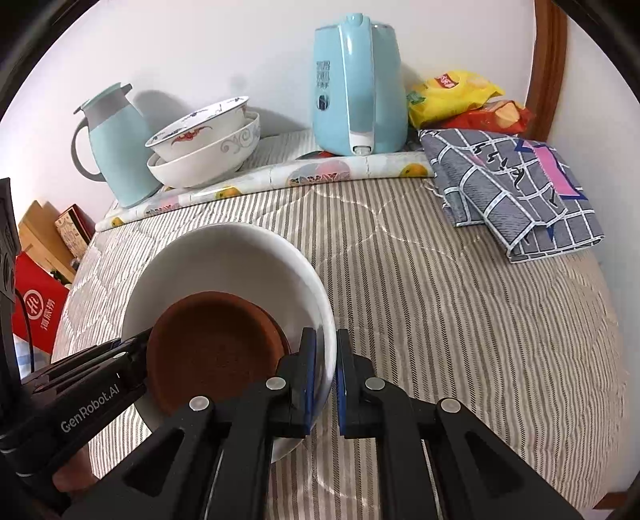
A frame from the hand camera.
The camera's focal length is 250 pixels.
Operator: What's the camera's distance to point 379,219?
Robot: around 10.5 inches
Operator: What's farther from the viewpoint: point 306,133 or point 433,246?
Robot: point 306,133
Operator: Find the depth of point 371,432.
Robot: around 2.5 inches
